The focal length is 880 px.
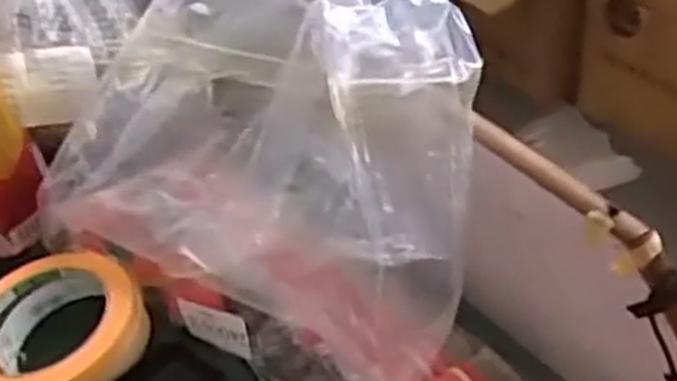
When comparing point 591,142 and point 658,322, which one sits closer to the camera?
point 658,322

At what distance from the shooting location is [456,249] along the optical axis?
1.420 feet

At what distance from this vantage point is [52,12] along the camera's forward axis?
22.89 inches

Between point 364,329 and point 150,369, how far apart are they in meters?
0.126

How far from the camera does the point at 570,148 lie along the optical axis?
1594mm

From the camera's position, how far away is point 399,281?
0.466 m

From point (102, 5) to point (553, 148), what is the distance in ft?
3.726

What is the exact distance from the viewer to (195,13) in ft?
1.753

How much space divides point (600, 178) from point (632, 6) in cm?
32.1

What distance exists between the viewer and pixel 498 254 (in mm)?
474

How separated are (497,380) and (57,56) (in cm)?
34.4

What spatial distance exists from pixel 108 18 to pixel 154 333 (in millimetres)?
218

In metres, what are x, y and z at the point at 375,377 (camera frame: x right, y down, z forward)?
(0.019, 0.096, 0.447)

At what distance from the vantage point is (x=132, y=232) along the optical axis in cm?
51.6

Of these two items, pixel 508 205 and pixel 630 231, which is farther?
pixel 508 205

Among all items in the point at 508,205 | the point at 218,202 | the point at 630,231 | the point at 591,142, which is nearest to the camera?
the point at 630,231

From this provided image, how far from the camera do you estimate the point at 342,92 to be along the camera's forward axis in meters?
0.416

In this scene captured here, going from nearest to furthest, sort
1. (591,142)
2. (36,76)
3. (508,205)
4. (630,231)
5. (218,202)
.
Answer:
1. (630,231)
2. (508,205)
3. (218,202)
4. (36,76)
5. (591,142)

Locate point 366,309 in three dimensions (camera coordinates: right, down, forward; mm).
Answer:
(15, 64, 475)

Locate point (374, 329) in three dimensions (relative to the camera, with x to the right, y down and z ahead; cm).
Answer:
(1.9, 7.4, 46.8)

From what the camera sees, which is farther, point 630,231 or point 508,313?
point 508,313

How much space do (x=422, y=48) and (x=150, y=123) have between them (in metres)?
0.192

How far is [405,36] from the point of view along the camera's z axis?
40.9cm
